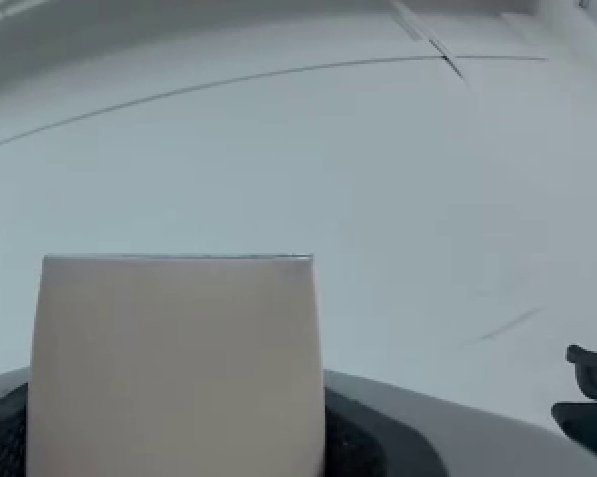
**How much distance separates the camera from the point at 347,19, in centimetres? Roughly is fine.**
I'd say 141 centimetres.

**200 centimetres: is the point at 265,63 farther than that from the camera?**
No

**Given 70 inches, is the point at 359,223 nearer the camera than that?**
Yes

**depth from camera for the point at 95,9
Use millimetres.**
About 1207 millimetres from the camera.

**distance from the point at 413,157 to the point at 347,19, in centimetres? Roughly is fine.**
approx 90 centimetres

